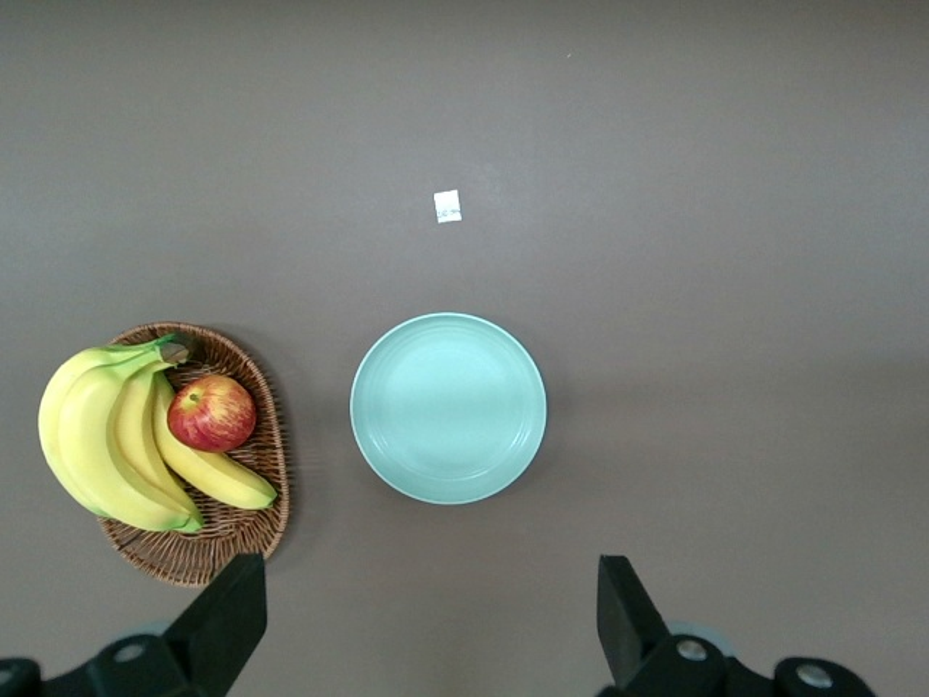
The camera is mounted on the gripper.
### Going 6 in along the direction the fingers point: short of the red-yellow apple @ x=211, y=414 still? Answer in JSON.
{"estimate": true}

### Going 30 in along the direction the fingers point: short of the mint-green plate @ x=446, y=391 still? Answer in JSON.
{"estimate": false}

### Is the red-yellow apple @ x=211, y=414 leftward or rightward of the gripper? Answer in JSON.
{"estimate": "left"}

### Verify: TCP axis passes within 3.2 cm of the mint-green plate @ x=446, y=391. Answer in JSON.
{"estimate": true}

